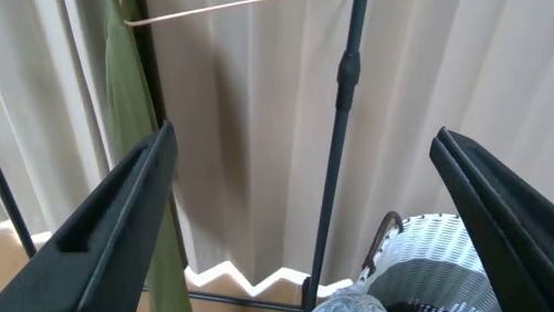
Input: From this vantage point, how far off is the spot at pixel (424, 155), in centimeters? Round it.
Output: Roughly 85 centimeters.
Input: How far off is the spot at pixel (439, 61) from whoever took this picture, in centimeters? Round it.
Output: About 72 centimeters.
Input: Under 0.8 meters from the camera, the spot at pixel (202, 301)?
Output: no
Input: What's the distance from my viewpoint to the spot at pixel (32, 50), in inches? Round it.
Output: About 28 inches.
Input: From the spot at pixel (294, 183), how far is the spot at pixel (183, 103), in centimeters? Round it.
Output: roughly 34 centimeters
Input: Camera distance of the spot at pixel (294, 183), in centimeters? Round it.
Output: The camera is 95 centimeters from the spot at pixel (294, 183).
